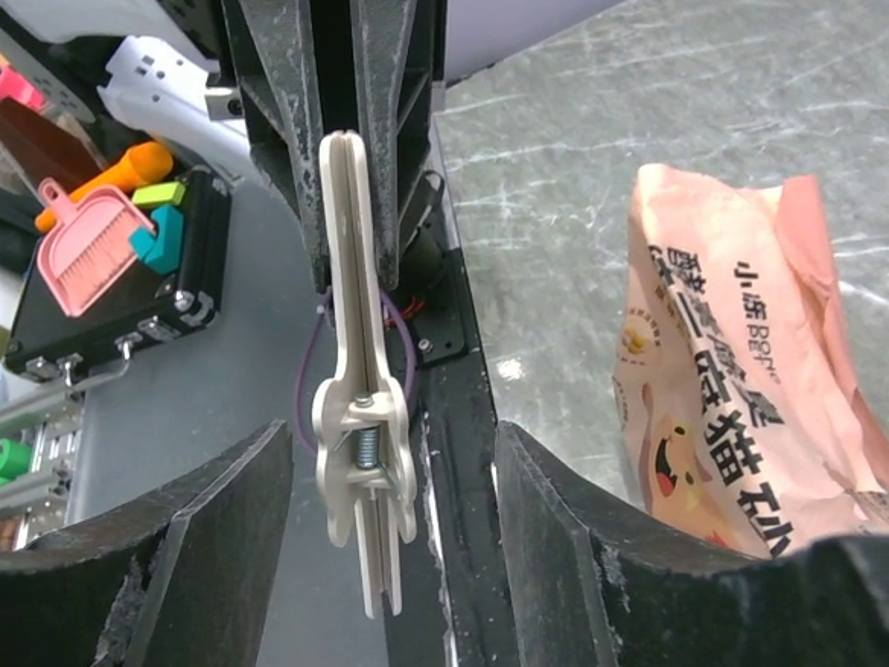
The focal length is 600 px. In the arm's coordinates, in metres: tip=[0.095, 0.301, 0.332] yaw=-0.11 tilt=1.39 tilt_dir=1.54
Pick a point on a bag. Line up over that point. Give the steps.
Bag: at (758, 448)
Where the gripper would land: (391, 436)
Gap right in the image: about 0.092 m
Gap up in the image: about 0.029 m
Image right, in the arm's axes = (cos(yaw), sin(yaw)) = (cos(-0.11), sin(-0.11)) = (0.994, -0.110)
Image up, in the arm's axes = (-sin(yaw), cos(yaw)) = (0.110, 0.994)
Move = gap right * image right + gap up * image up = 0.092 * (0.994, -0.110) + 0.029 * (0.110, 0.994) = (0.095, 0.019) m
Target = tip + move = (0.095, 0.301) + (0.095, 0.019) = (0.190, 0.320) m
Distance to move = sqrt(0.095^2 + 0.019^2) = 0.097 m
Lined up to begin with (within 0.02 m)? 0.097 >= 0.02, so no
